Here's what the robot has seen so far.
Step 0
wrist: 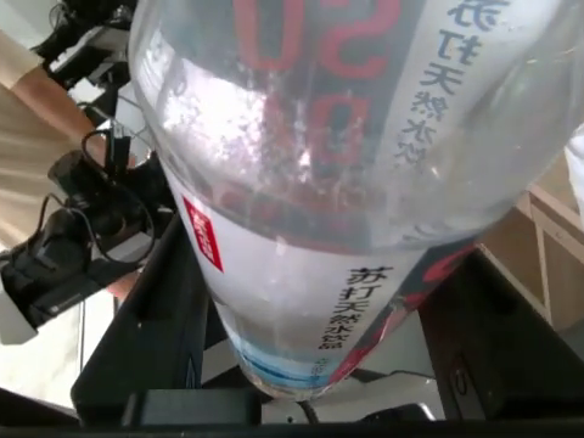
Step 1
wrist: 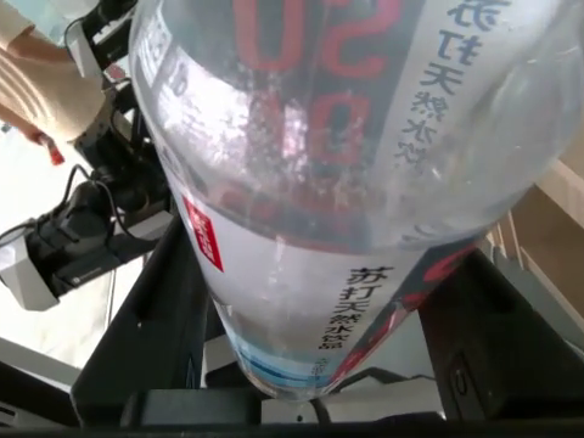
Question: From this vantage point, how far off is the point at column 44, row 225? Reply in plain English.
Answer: Approximately 564 mm.

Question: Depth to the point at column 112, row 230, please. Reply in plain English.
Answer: Maybe 563 mm.

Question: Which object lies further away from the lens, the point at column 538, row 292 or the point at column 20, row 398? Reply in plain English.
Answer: The point at column 538, row 292.

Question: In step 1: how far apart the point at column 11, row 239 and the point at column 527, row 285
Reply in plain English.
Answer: Around 1263 mm.

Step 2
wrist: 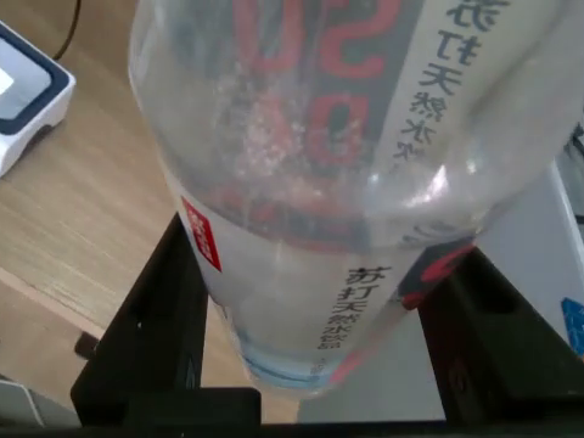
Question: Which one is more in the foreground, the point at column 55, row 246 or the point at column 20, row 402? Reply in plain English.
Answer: The point at column 55, row 246 is nearer the lens.

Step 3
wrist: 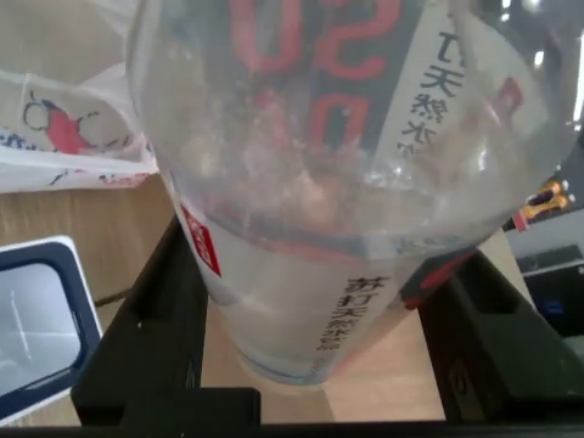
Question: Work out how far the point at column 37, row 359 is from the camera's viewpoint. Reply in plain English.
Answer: Around 199 mm.

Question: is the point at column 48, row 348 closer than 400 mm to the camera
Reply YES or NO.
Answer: YES

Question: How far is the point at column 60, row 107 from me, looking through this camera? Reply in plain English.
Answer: Maybe 305 mm.

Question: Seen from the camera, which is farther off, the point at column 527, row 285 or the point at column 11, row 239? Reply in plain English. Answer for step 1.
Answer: Farther: the point at column 527, row 285

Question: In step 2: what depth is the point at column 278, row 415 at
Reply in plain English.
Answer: I'd estimate 447 mm.

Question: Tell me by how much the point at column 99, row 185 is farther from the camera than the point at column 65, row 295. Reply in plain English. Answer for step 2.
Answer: The point at column 99, row 185 is farther by 63 mm.

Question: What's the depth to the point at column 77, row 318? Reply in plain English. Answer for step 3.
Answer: Looks like 222 mm.

